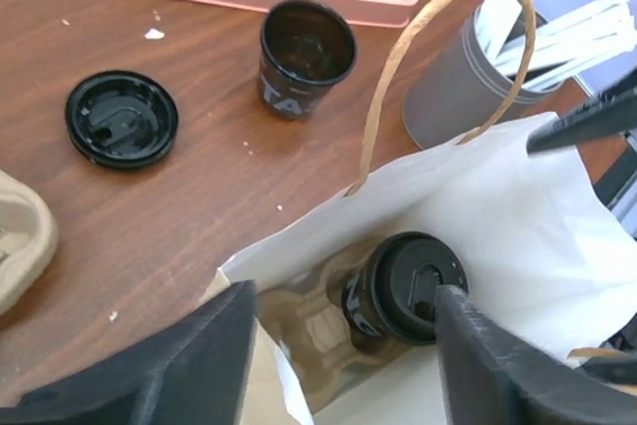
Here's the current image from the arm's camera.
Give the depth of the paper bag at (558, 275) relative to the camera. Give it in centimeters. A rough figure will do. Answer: ~34cm.
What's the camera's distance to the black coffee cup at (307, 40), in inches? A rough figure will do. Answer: ~19in.
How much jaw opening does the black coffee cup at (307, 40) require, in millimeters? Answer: ~85mm.
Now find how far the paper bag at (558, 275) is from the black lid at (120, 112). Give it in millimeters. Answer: ~390mm.
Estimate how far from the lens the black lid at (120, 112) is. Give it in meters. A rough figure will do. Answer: ~0.46m.
